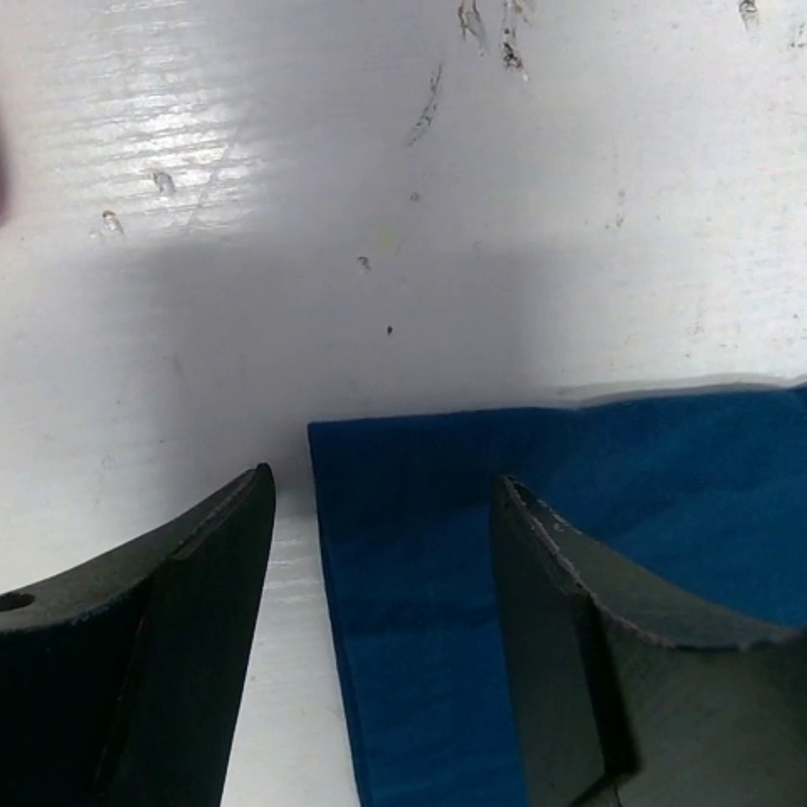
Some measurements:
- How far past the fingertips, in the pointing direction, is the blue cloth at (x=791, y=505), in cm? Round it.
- approximately 1 cm
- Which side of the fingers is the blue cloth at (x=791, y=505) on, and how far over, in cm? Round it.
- 11 cm to the right
